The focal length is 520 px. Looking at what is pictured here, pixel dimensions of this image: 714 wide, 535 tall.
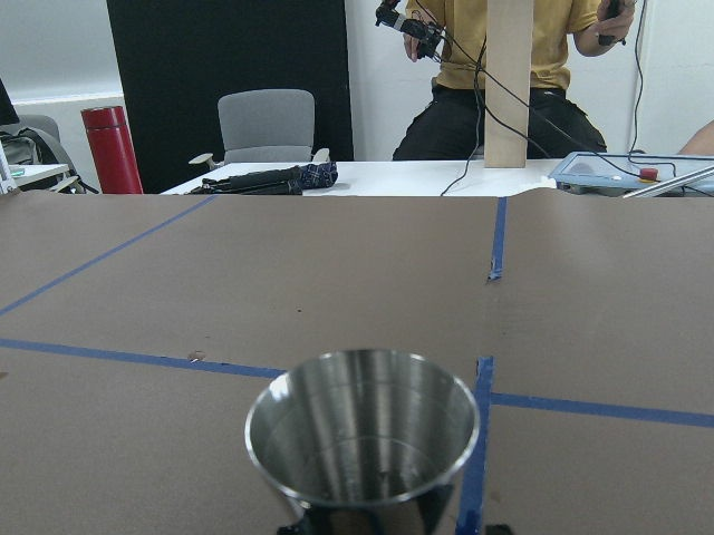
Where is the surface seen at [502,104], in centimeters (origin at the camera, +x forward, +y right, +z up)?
(116.8, 32.6, 37.5)

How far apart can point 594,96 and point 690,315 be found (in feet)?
7.34

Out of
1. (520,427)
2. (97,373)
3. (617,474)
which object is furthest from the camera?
(97,373)

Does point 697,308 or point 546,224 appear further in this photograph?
point 546,224

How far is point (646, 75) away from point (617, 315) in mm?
2292

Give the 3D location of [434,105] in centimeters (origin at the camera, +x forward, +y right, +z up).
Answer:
(160.0, 23.7, 51.0)

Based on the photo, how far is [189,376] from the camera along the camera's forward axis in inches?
13.27

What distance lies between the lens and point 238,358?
1.156 ft

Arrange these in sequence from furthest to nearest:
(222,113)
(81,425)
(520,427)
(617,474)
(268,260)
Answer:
(222,113) → (268,260) → (81,425) → (520,427) → (617,474)

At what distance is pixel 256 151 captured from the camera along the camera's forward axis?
239.5cm

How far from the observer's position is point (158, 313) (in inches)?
16.69

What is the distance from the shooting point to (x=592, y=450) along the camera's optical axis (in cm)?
25.1

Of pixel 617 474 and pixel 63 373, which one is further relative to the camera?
pixel 63 373

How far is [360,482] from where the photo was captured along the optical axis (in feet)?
0.45

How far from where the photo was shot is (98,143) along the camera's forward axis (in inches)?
33.13

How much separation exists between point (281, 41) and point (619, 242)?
2.18 metres

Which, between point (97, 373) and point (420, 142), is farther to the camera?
point (420, 142)

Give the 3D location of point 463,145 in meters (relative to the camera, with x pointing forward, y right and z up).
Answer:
(1.501, 0.306, 0.362)

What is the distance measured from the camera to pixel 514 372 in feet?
1.03

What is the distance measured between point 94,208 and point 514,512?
28.06 inches

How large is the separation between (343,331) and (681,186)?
76.5 cm

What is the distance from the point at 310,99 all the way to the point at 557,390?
86.04 inches

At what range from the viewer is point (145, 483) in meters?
0.25
